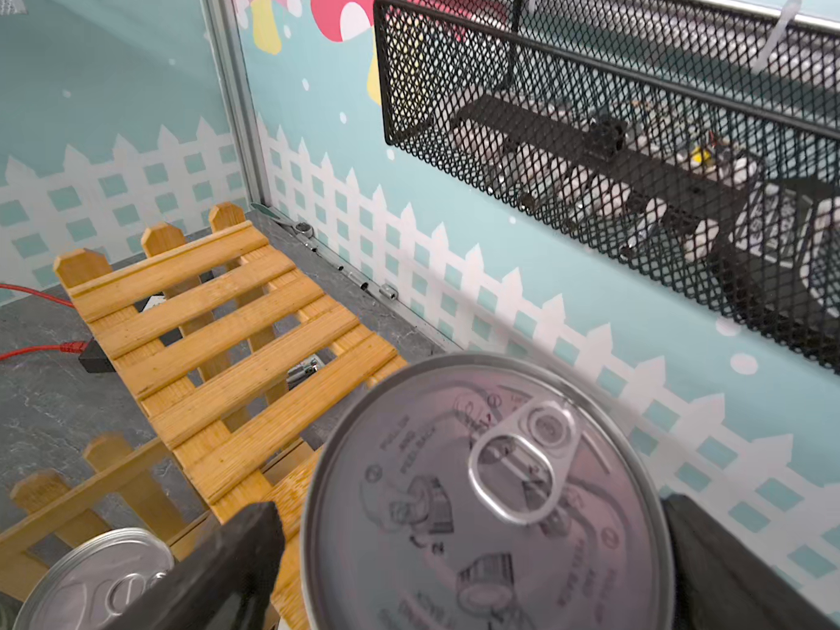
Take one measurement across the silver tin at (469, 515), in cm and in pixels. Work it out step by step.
True span ≈ 7.6 cm
Edge pixels: (304, 515), (662, 515)
Apparent span = 662 − 304 = 358 px
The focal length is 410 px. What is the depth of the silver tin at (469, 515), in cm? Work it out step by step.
Depth = focal length × true span ÷ apparent span = 410 × 7.6 ÷ 358 = 8.7 cm
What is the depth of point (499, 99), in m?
0.294
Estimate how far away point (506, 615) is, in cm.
7.4
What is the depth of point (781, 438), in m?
0.389
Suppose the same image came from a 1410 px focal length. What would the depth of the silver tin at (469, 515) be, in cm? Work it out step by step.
Depth = focal length × true span ÷ apparent span = 1410 × 7.6 ÷ 358 = 29.9 cm
